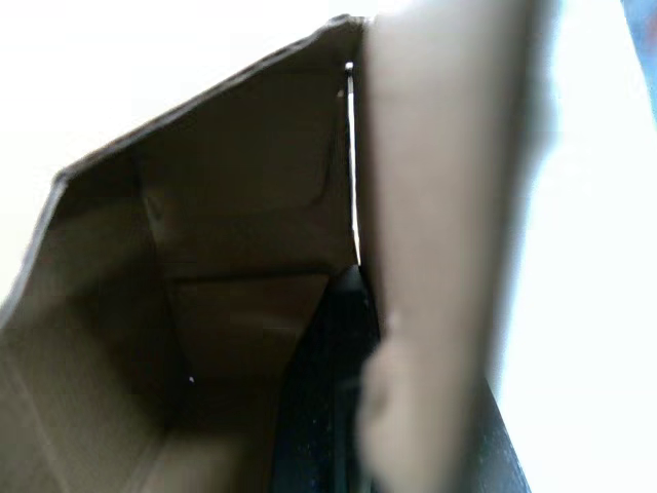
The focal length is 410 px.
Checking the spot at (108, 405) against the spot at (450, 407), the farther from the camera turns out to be the spot at (108, 405).
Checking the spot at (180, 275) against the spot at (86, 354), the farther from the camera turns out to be the spot at (180, 275).
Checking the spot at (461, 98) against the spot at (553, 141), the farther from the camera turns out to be the spot at (553, 141).
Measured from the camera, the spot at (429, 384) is 7.6 centimeters away.
